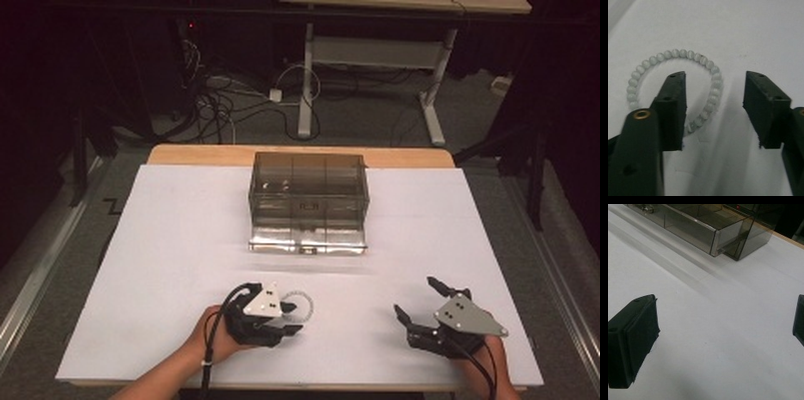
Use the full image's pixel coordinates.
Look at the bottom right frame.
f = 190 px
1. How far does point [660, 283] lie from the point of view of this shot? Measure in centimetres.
around 20.0cm
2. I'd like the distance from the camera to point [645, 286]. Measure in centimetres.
around 19.1cm
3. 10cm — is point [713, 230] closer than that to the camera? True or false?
false
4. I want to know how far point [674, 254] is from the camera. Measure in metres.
around 0.251m
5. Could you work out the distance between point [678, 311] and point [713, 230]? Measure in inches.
around 3.5in
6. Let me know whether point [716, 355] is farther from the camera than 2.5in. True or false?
true
